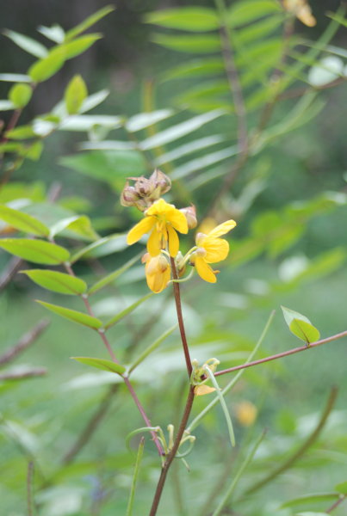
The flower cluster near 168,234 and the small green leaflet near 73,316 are 6.3 cm apart.
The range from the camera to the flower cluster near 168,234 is 42.9 cm.
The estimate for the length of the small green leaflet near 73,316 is 3.3 cm.
